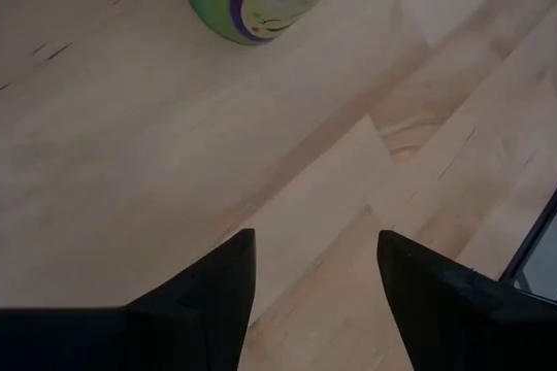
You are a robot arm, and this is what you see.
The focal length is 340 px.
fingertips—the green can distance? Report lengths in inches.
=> Something like 4.1 in.
